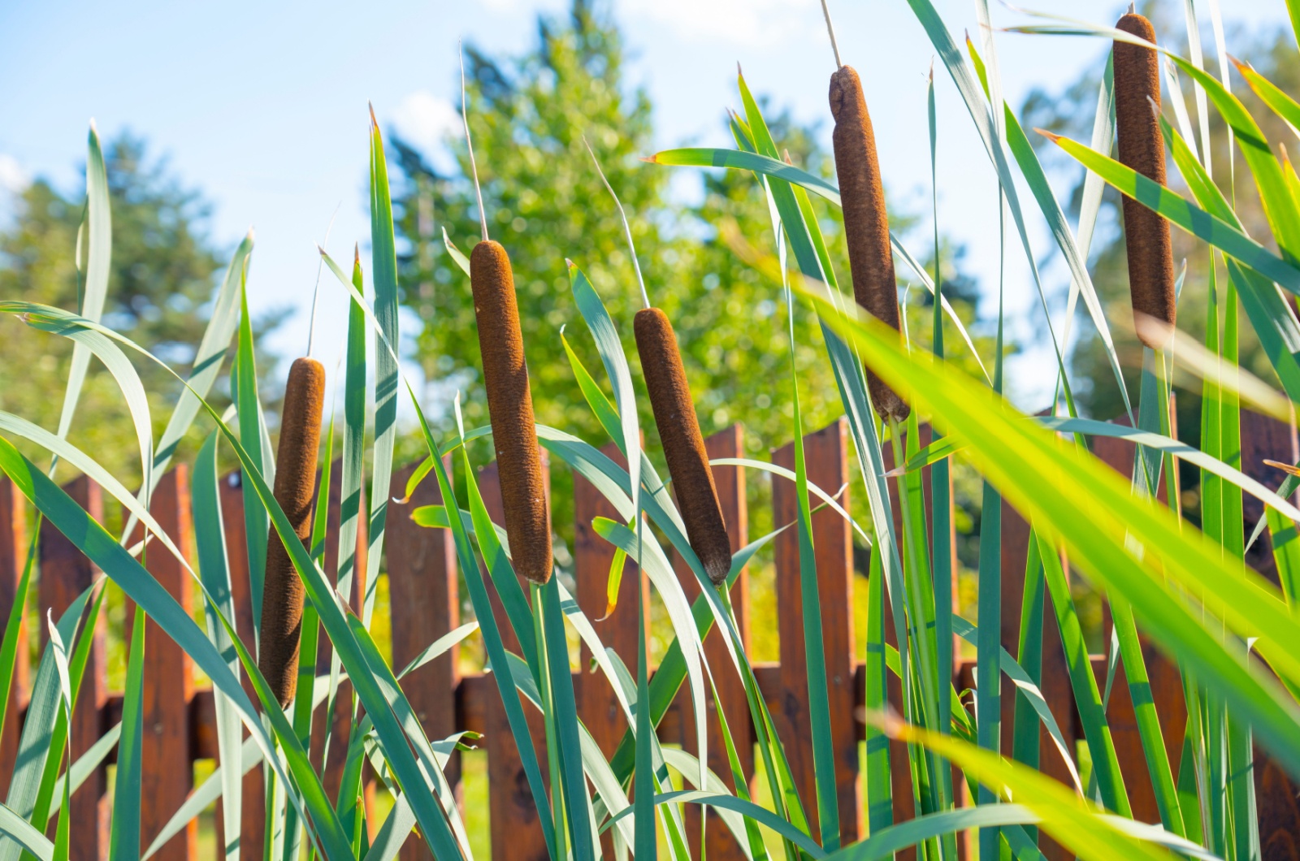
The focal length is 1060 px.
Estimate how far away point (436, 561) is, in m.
1.58
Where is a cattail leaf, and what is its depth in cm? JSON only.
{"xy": [381, 368], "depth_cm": 59.4}
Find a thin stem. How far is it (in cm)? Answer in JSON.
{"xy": [471, 149], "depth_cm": 47.8}
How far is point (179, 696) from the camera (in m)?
1.62
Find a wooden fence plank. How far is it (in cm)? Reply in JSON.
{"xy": [831, 622], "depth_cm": 148.8}
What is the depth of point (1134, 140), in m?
0.53
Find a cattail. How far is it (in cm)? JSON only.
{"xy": [864, 220], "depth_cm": 52.4}
